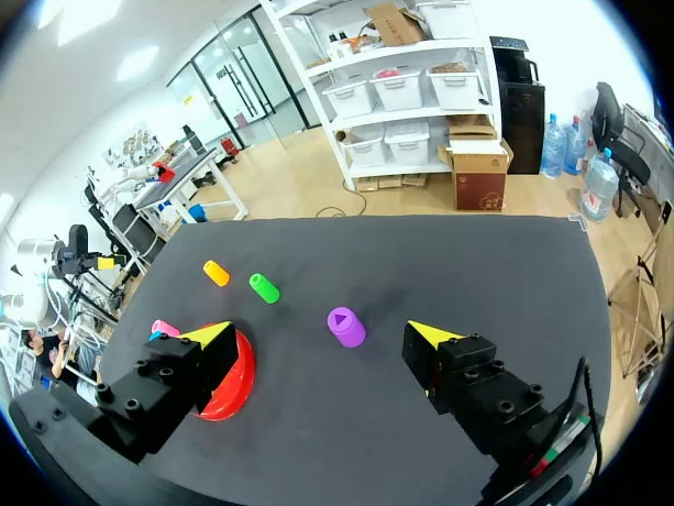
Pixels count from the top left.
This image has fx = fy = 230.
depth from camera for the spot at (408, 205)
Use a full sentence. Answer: Along the camera's viewing axis, the spot at (408, 205) is 1.56 meters out.
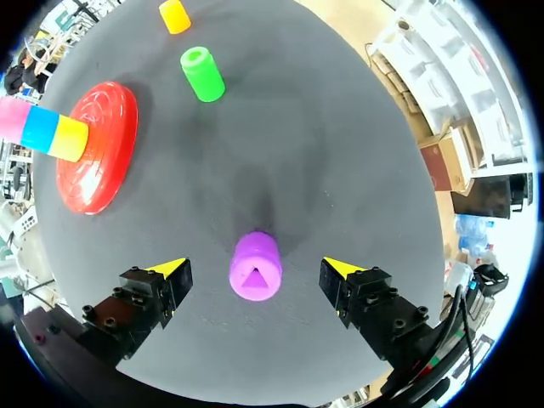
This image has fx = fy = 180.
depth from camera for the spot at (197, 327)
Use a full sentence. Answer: Along the camera's viewing axis, the spot at (197, 327) is 0.15 meters out.
